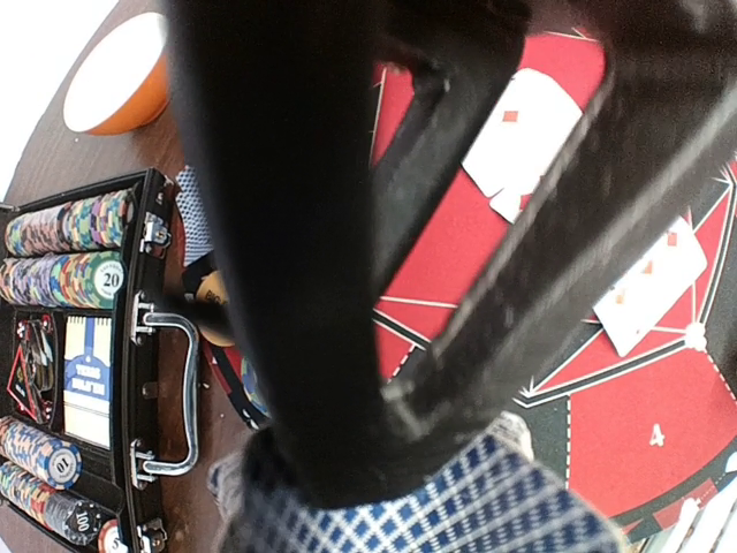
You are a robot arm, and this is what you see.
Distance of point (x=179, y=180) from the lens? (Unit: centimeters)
24.5
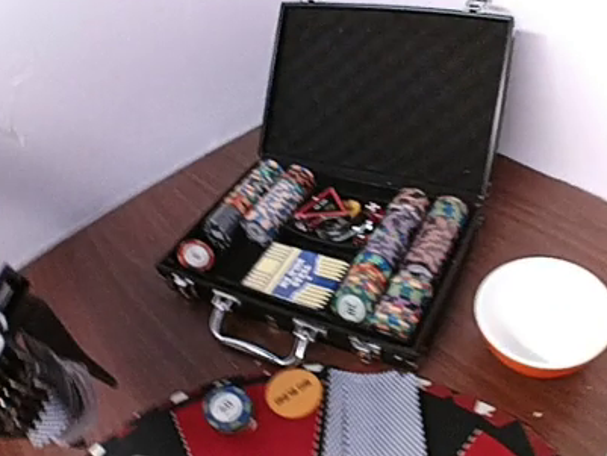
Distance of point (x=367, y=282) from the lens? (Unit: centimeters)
46.2
